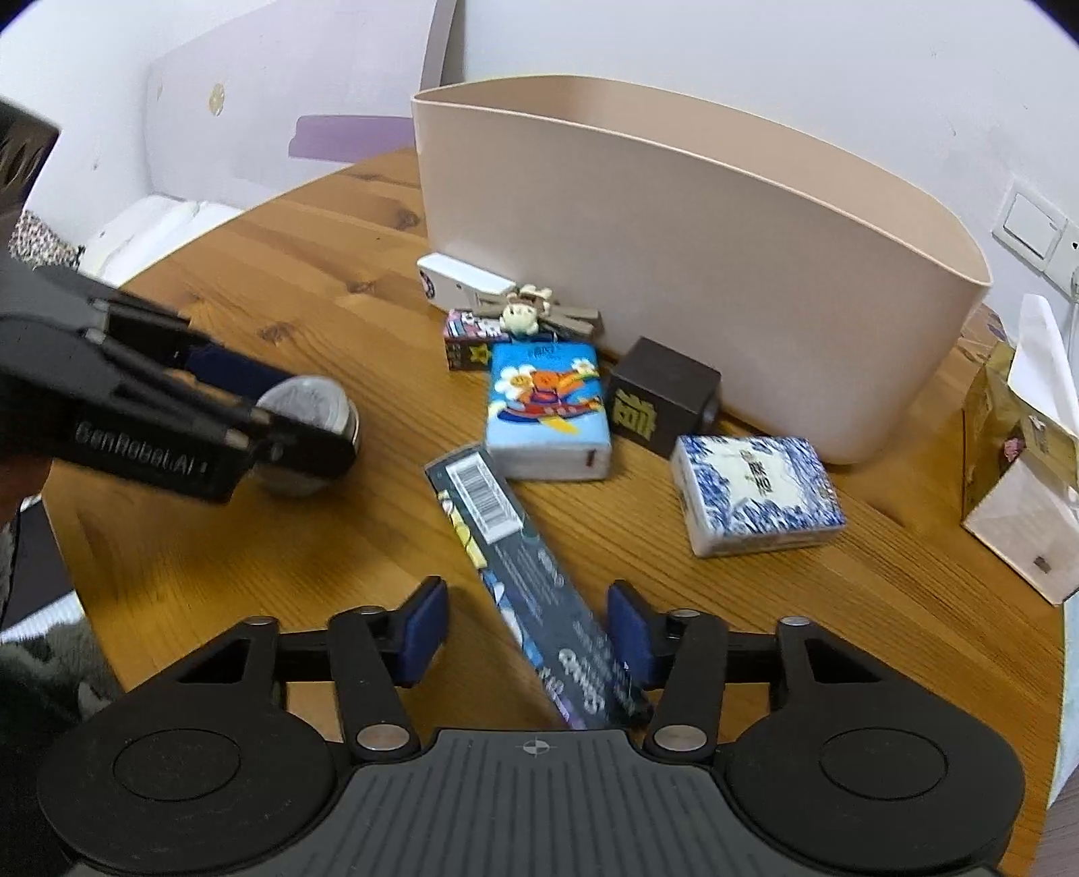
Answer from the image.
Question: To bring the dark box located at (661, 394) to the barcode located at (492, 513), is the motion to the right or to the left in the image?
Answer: left

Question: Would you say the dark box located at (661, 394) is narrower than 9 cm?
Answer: yes

